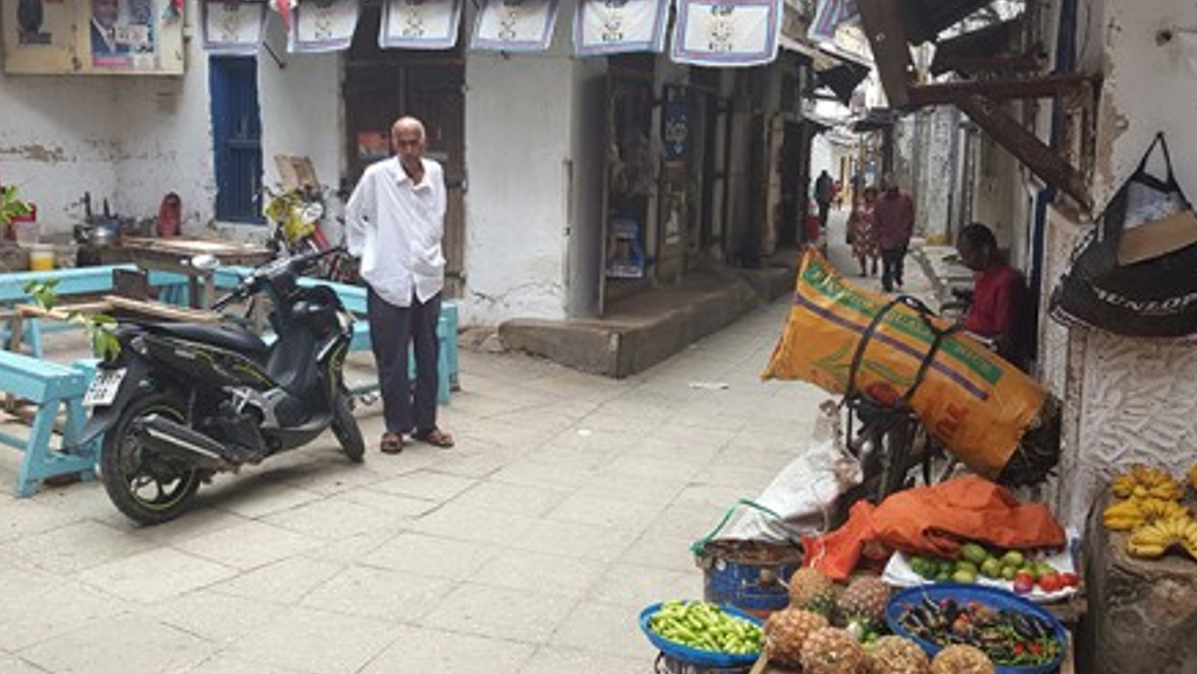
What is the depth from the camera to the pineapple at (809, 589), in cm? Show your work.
Edges: (788, 583), (836, 598)
True span across the line of sight ≈ 15.2 cm
Apparent span = √((836 − 788)² + (598 − 583)²) = 50 px
Focal length ≈ 1170 px
Depth = focal length × true span / apparent span = 1170 × 15.2 / 50 = 355.7 cm
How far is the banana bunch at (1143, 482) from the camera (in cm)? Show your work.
Edges: (1110, 482), (1184, 485)
True span across the line of sight ≈ 24.5 cm
Apparent span = √((1184 − 1110)² + (485 − 482)²) = 74 px
Depth = focal length × true span / apparent span = 1170 × 24.5 / 74 = 387.4 cm
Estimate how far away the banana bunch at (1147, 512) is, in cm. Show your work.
Edges: (1102, 521), (1186, 506)
True span across the line of sight ≈ 27.4 cm
Apparent span = √((1186 − 1102)² + (521 − 506)²) = 85 px
Depth = focal length × true span / apparent span = 1170 × 27.4 / 85 = 377.2 cm
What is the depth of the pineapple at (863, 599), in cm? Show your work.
Edges: (863, 574), (863, 628)
True span across the line of sight ≈ 16.2 cm
Apparent span = 628 − 574 = 54 px
Depth = focal length × true span / apparent span = 1170 × 16.2 / 54 = 351.0 cm
